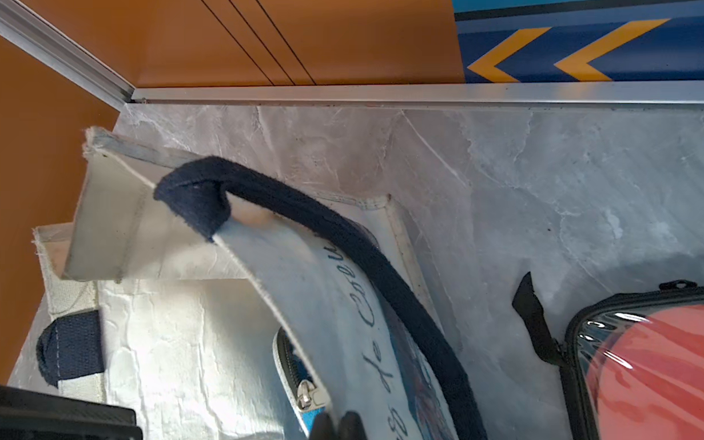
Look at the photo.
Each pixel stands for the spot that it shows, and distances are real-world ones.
[INFO] range the spot at (658,392) to the spot at (299,107): 44 cm.
[INFO] the spot at (616,295) camera range: 30 cm.
[INFO] distance from camera to the spot at (658,392): 27 cm.
